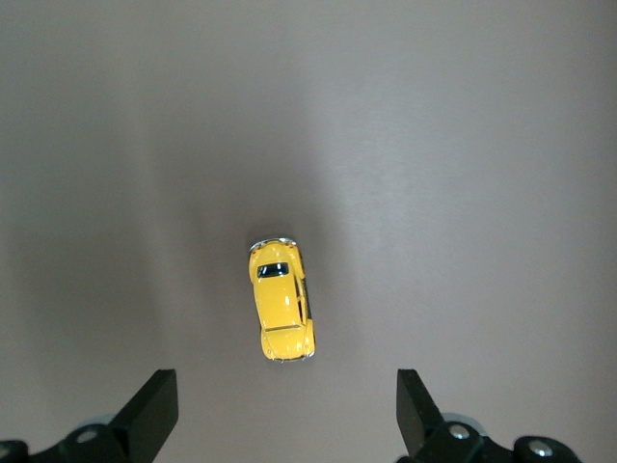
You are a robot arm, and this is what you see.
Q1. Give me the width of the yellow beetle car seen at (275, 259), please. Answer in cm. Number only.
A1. 4.4

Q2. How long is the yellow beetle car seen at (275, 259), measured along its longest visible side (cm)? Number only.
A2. 10.8

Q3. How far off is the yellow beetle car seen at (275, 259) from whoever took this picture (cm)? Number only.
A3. 31.2

